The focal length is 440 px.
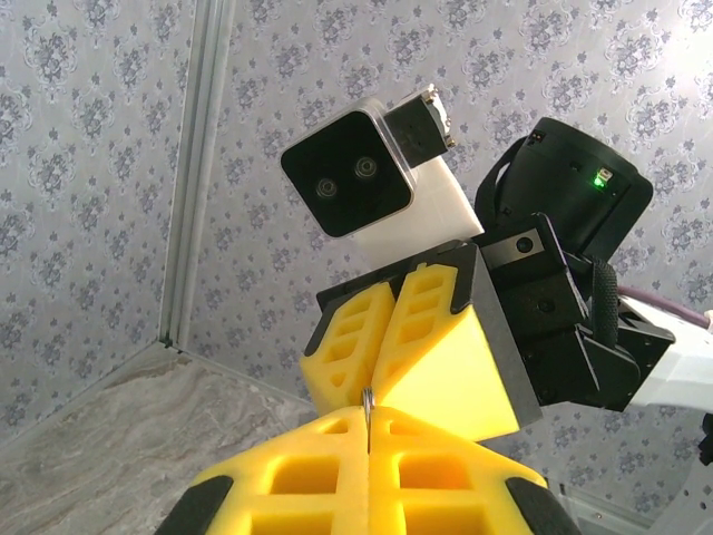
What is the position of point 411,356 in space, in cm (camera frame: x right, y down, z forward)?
(1.2, 2.2, 10.8)

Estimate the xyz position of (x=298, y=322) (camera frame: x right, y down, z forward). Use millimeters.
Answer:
(-121, 103, 829)

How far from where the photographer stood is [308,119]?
2.292 ft

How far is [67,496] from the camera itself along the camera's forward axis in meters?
0.538

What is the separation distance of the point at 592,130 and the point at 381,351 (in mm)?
617

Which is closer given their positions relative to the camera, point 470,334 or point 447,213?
point 470,334

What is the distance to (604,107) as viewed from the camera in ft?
1.935

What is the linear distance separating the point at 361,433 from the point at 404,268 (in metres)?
0.098

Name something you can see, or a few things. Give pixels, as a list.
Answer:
- thin metal keyring (367, 399)

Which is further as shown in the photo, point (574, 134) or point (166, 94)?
point (166, 94)

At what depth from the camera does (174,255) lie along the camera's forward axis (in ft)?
2.659

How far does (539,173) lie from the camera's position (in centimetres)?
21.5

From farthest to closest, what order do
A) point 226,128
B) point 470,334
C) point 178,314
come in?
point 178,314 > point 226,128 > point 470,334

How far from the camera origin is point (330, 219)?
0.178 metres

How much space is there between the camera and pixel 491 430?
0.372 ft

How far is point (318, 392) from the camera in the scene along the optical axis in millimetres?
116

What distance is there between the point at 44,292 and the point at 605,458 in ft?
3.000

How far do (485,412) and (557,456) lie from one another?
2.619ft
